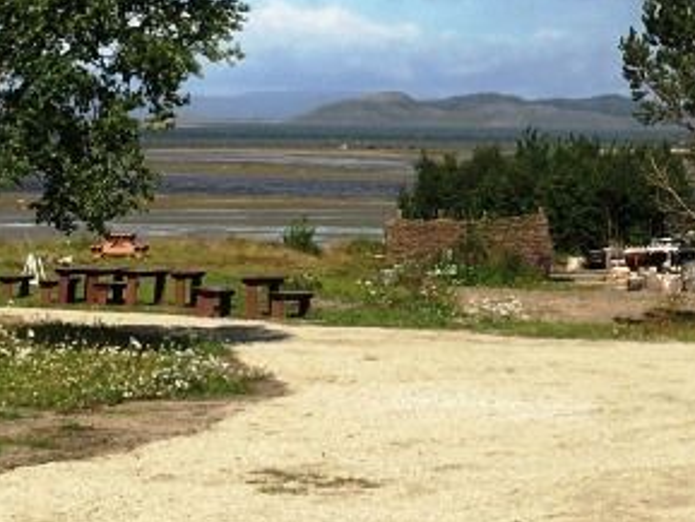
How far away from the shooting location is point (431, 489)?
496 inches

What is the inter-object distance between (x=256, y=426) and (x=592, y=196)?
114 feet

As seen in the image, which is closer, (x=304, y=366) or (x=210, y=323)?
(x=304, y=366)

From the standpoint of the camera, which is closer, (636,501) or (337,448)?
(636,501)

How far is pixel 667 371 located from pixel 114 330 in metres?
8.93

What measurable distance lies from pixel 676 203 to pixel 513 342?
58.1 ft

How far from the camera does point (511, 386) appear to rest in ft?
64.1

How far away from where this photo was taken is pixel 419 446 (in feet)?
48.7

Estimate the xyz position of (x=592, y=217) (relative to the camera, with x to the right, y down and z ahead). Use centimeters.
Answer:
(773, -140, 4917)

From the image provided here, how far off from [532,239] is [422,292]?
9715mm

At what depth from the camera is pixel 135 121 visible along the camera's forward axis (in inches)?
805

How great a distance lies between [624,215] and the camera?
163 ft

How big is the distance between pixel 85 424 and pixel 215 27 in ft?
24.2

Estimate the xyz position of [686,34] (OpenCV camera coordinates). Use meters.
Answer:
(8.34, -5.59, 38.13)

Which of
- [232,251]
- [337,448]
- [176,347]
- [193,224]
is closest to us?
[337,448]

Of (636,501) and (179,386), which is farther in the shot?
(179,386)

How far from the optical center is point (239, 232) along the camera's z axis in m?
67.2

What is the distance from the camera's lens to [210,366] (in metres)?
19.6

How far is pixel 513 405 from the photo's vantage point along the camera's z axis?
17.8 metres

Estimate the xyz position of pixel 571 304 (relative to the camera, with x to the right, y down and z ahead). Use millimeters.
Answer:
(4841, 913, 33962)

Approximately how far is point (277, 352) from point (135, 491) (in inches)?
418

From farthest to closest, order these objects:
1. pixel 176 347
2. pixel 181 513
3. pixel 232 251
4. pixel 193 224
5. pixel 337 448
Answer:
pixel 193 224
pixel 232 251
pixel 176 347
pixel 337 448
pixel 181 513

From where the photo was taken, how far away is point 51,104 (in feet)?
65.0
